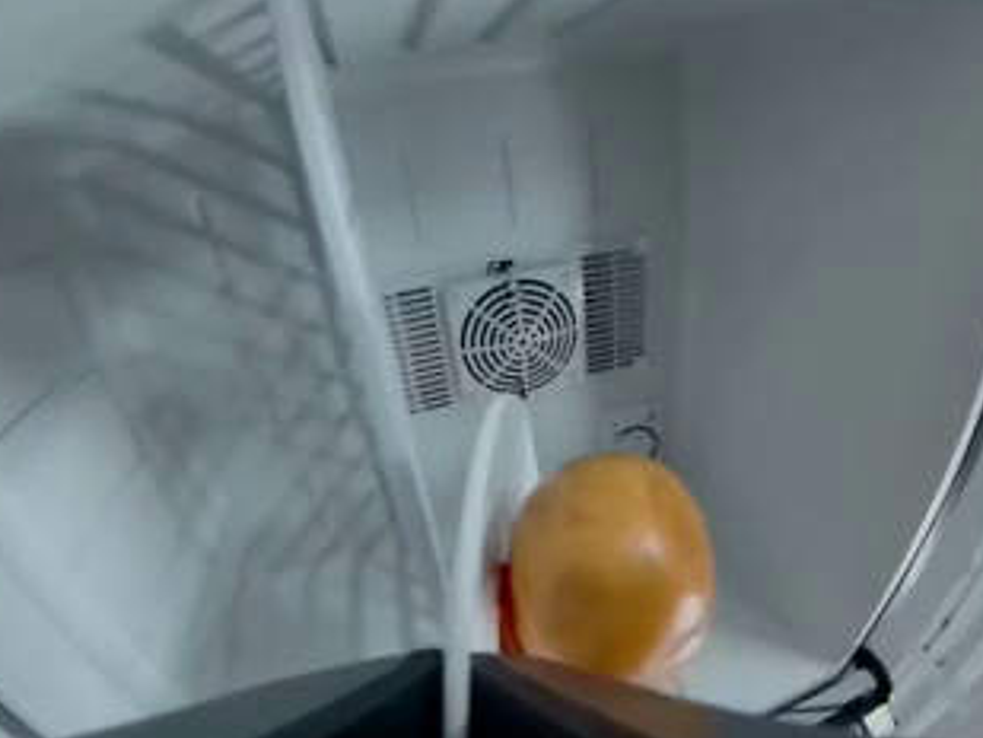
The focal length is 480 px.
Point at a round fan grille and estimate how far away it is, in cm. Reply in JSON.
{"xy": [520, 332], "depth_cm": 31.1}
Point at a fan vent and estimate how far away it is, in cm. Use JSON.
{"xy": [408, 310], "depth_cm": 29.5}
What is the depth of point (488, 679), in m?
0.095
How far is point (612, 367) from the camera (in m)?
0.343
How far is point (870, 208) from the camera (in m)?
0.167
